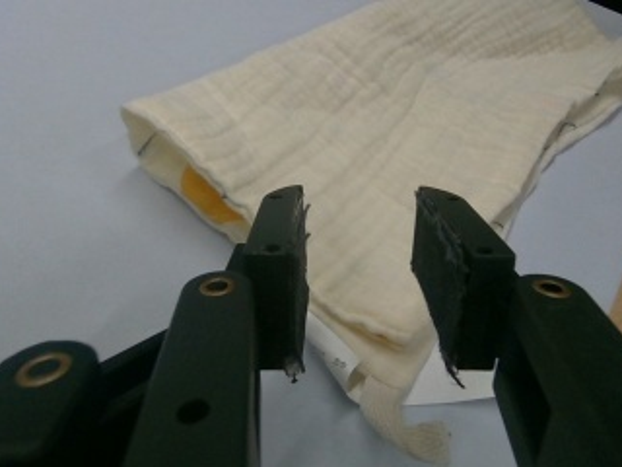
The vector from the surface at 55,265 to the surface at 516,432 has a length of 15 cm.
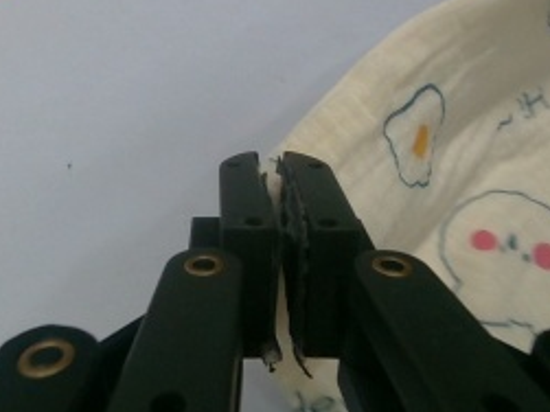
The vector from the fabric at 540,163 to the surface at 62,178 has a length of 17 cm.
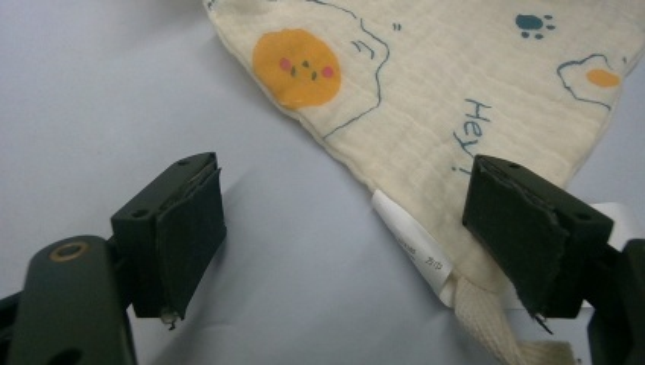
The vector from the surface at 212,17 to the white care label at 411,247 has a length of 11 cm.
